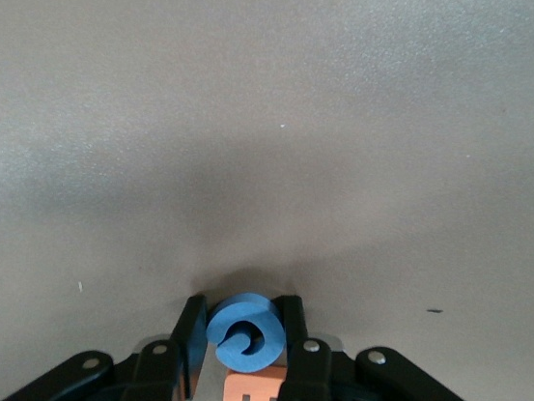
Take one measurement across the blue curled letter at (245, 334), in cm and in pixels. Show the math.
True span ≈ 3.3 cm
Edge pixels: (231, 298), (260, 369)
Span in pixels = √((260 − 231)² + (369 − 298)²) = 77 px
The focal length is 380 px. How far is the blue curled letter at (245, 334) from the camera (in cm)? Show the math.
Distance from the camera = focal length × true span ÷ span in pixels = 380 × 3.3 ÷ 77 = 16.3 cm
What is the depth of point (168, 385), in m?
0.09
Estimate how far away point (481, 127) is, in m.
0.14
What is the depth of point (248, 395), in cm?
15.8
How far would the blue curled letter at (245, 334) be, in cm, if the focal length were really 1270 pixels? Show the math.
Distance from the camera = focal length × true span ÷ span in pixels = 1270 × 3.3 ÷ 77 = 54.4 cm
